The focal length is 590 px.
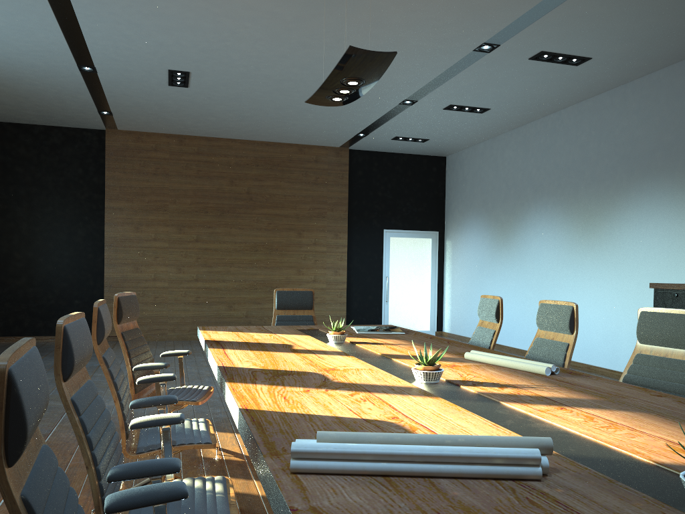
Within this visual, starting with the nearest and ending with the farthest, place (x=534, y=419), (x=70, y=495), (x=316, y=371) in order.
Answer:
(x=70, y=495), (x=534, y=419), (x=316, y=371)

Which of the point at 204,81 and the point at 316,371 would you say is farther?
the point at 204,81

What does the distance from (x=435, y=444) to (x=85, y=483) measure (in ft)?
9.27

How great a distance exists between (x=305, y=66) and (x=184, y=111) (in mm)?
2878

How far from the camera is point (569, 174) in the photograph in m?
8.46

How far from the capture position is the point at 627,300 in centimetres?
737

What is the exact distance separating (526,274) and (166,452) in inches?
313

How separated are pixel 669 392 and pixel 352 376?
167 centimetres

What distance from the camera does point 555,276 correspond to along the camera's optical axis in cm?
874

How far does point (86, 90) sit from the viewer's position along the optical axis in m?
8.12

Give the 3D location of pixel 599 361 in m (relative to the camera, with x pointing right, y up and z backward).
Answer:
(3.39, -1.01, -7.84)

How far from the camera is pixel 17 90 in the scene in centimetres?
818

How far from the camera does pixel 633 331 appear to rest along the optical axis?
7.27m

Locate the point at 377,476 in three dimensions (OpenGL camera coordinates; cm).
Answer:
(8, -46, -142)

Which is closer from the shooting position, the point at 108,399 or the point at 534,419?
the point at 534,419

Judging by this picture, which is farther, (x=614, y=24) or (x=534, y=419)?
(x=614, y=24)

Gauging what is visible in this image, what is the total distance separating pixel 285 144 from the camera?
11196mm

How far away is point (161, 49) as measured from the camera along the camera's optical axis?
6542 mm

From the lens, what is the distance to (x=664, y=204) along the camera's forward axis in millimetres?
6830

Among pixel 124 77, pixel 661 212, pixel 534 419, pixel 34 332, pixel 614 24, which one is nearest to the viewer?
pixel 534 419

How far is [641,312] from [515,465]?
90.5 inches

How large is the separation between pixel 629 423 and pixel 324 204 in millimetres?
9765

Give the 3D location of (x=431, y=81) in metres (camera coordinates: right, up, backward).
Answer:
(1.13, 2.56, -7.49)
